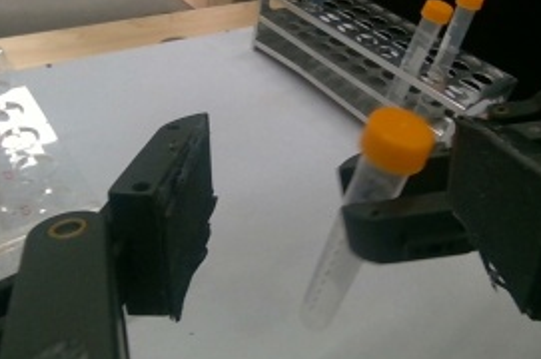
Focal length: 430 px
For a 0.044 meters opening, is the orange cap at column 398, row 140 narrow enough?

yep

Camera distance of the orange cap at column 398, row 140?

0.127 meters

